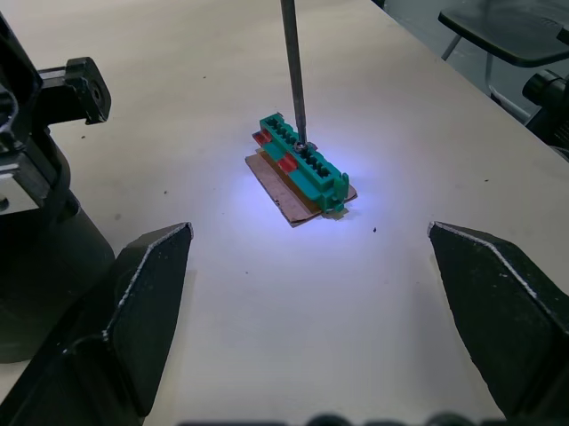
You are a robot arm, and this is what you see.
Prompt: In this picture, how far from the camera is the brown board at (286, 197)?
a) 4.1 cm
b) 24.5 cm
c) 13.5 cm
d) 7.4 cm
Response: c) 13.5 cm

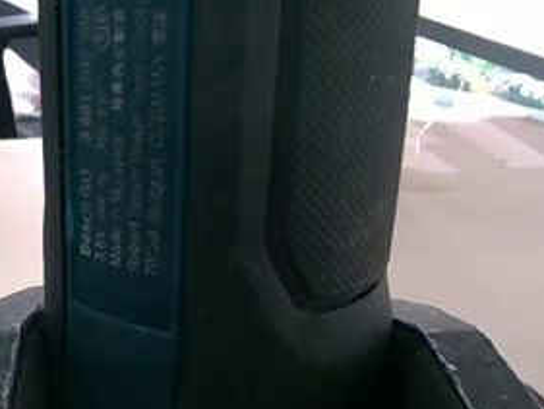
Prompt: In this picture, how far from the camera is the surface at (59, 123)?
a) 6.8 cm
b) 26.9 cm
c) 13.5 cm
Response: a) 6.8 cm

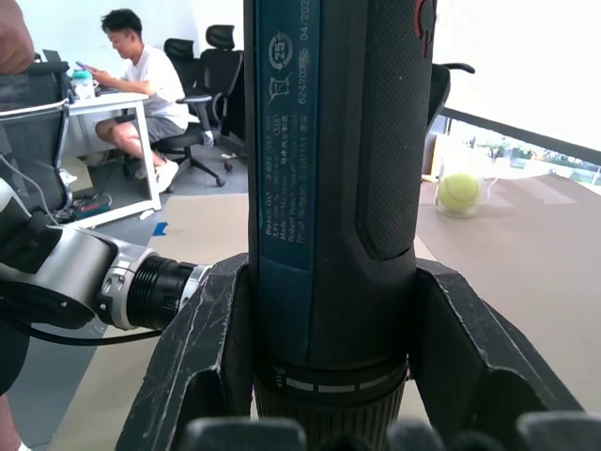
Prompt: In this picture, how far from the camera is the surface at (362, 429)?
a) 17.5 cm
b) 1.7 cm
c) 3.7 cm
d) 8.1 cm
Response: d) 8.1 cm

